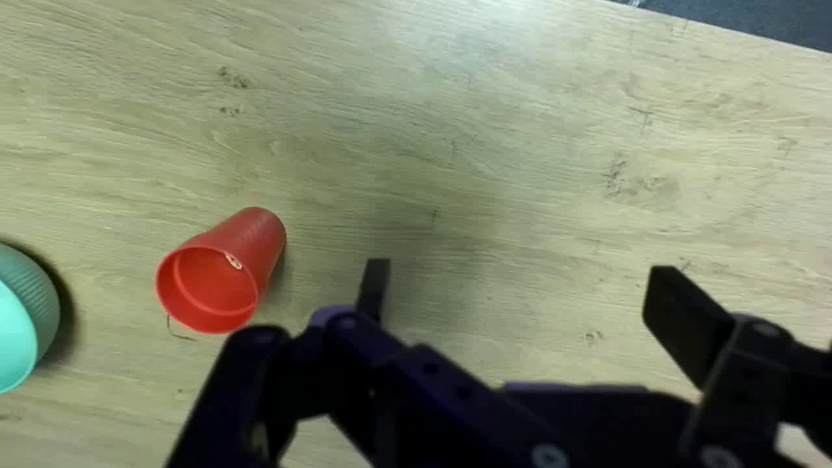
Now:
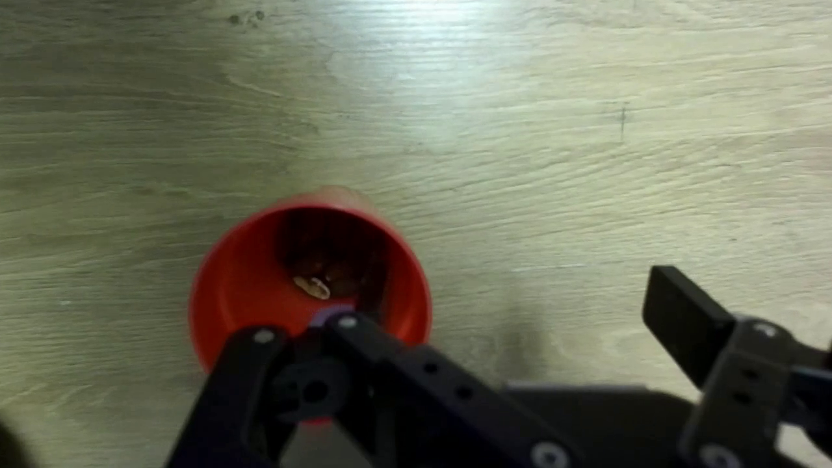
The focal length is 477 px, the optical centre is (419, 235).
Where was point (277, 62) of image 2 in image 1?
[242, 136]
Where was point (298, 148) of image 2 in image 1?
[245, 183]
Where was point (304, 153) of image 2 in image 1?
[248, 187]
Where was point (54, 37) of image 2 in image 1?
[126, 95]
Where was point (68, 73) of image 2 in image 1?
[130, 114]
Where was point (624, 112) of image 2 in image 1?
[434, 212]
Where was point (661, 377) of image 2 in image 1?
hidden
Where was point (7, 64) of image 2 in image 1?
[99, 102]
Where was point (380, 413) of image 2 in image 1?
on the gripper
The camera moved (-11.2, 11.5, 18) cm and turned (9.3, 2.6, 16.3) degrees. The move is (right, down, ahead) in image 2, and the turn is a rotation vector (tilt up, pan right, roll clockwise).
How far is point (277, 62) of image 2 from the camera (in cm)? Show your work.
Same point in image 1: (242, 136)
Lens distortion: small
Corrected for the turn = (242, 136) rotated by (-9.3, -2.6, -16.3) degrees = (209, 269)
Disparity in y = 269 - 62 = 207 px
Pixels from centre = 269 - 235 = 34 px
Depth = (focal length * move down - pixels from centre * move ahead) / disparity = (477 * 11.5 - 34 * 18) / 207 = (5485.5 - 612) / 207 = 4873.5 / 207 = 23.5 cm
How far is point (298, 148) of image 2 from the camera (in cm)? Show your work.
Same point in image 1: (245, 183)
Lens distortion: small
Corrected for the turn = (245, 183) rotated by (-9.3, -2.6, -16.3) degrees = (223, 315)
Disparity in y = 315 - 148 = 167 px
Pixels from centre = 315 - 235 = 80 px
Depth = (focal length * move down - pixels from centre * move ahead) / disparity = (477 * 11.5 - 80 * 18) / 167 = (5485.5 - 1440) / 167 = 4045.5 / 167 = 24.2 cm
